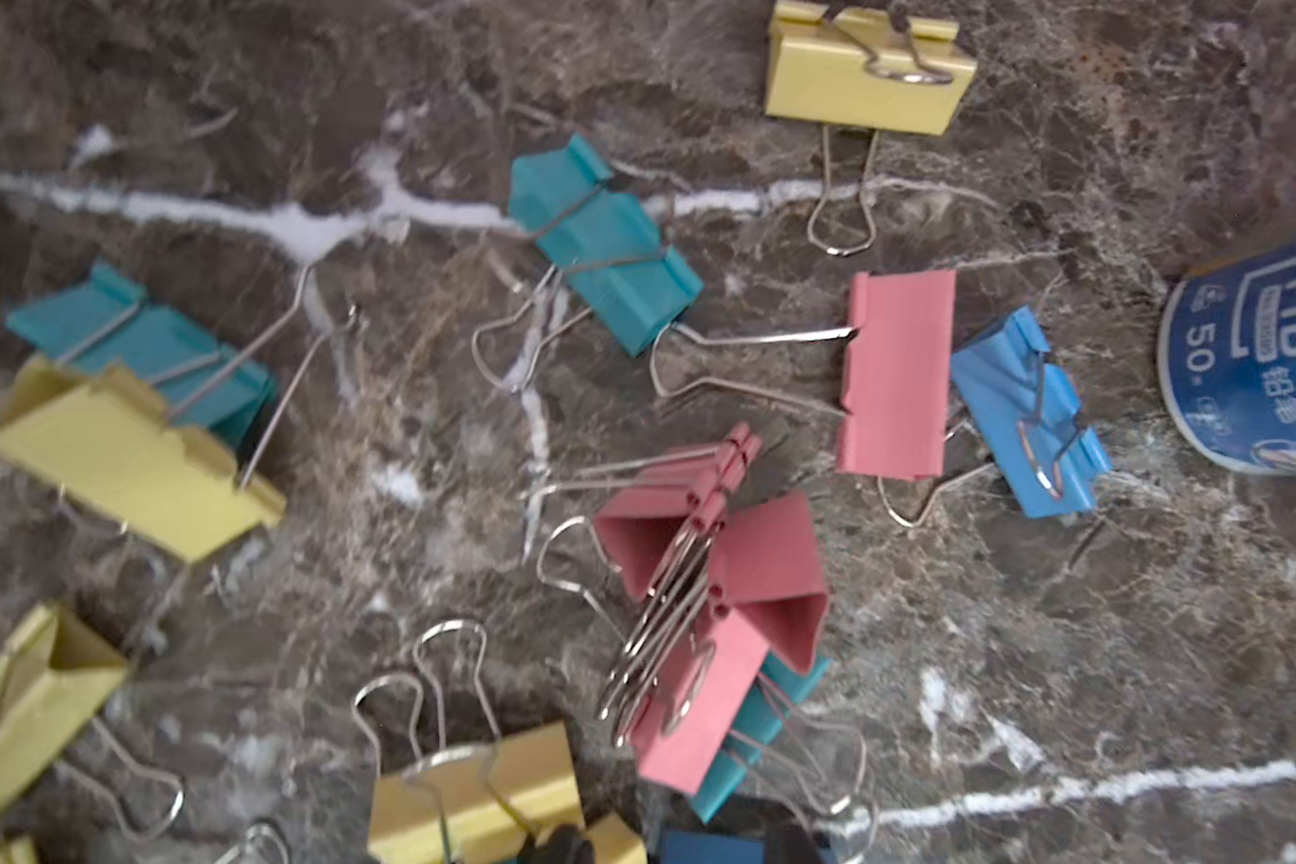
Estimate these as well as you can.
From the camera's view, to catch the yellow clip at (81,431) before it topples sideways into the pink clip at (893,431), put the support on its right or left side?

right

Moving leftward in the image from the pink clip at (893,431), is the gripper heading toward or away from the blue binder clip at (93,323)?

toward

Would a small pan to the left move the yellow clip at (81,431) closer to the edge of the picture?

no

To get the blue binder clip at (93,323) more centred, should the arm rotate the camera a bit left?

yes

